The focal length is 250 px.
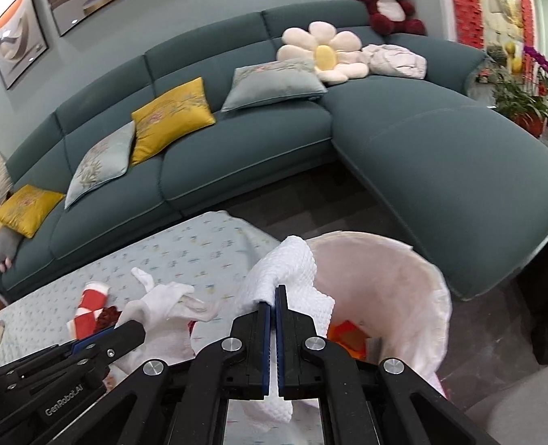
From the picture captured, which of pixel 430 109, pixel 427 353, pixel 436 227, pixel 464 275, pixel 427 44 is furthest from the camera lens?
pixel 427 44

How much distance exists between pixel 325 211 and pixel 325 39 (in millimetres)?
990

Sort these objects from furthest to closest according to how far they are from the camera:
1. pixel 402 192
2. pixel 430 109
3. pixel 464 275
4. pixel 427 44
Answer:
1. pixel 427 44
2. pixel 430 109
3. pixel 402 192
4. pixel 464 275

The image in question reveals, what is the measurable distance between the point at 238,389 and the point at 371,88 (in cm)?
118.1

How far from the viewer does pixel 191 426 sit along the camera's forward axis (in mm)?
44

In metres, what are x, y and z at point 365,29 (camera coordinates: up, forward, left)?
(1.231, 1.167, -0.576)

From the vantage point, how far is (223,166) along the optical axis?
881 mm

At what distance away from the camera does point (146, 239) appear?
53.7 cm

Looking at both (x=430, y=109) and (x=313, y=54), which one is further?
(x=313, y=54)

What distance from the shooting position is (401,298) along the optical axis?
0.368 meters

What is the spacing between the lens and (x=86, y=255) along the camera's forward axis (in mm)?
906

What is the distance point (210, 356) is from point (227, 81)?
137.6 cm

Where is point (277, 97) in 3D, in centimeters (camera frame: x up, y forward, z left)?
(50.3, 92.5, -1.3)

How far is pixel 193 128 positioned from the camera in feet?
3.208

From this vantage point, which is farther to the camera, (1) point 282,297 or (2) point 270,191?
(2) point 270,191

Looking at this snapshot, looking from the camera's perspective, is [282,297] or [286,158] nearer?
[282,297]

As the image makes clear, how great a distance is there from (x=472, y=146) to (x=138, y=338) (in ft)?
2.675

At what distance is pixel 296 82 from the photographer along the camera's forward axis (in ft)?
2.929

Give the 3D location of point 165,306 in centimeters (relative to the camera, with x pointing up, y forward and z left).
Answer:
(-6.0, 16.2, 7.8)

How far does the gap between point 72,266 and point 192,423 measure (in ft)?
4.266

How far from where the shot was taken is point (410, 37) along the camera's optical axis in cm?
106.5

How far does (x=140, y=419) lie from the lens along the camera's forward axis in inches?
1.68

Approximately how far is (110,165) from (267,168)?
70.5 centimetres
